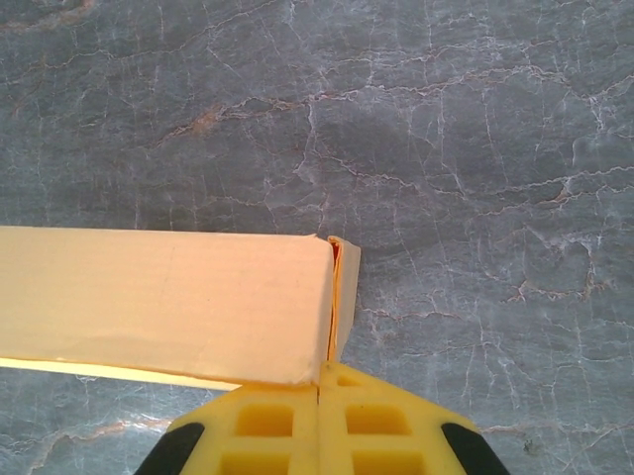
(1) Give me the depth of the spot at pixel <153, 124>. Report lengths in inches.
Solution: 8.9 in.
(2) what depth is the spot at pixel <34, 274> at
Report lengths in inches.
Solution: 4.4 in.
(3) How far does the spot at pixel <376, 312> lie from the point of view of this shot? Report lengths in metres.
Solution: 0.201 m.
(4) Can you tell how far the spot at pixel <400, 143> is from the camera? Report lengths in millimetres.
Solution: 207 mm.
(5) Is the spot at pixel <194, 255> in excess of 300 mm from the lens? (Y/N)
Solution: N.
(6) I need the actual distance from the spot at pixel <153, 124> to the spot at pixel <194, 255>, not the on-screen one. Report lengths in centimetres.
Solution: 15.3 cm.
